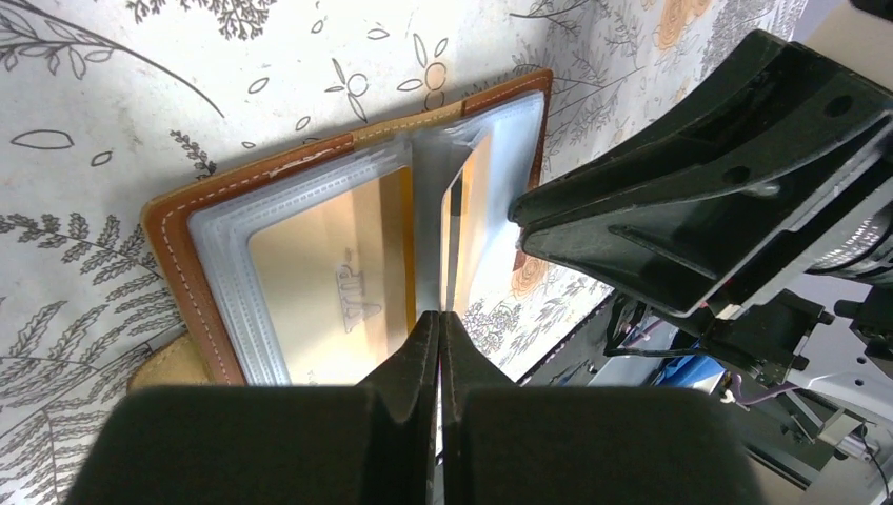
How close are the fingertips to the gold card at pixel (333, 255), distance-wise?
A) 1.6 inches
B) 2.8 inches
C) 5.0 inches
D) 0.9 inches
A
